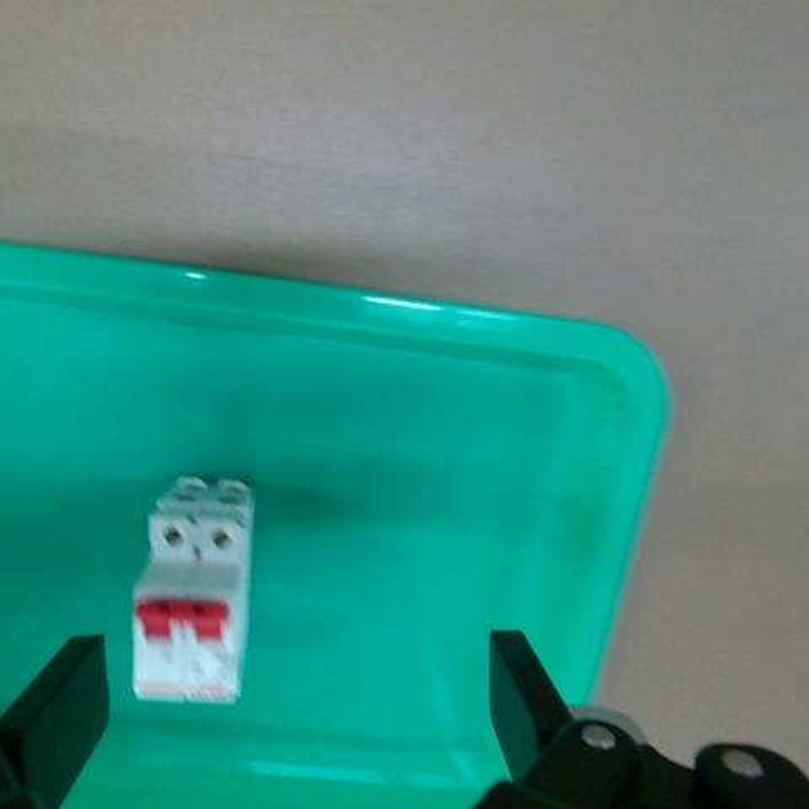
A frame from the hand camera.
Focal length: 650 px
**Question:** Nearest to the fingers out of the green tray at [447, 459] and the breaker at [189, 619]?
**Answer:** The breaker

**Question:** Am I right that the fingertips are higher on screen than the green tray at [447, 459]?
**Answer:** No

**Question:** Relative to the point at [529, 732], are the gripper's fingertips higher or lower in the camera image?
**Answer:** Higher

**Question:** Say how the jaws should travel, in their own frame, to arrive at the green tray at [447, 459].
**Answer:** 5.8 cm to the right, then 2.4 cm up, then 12.0 cm forward

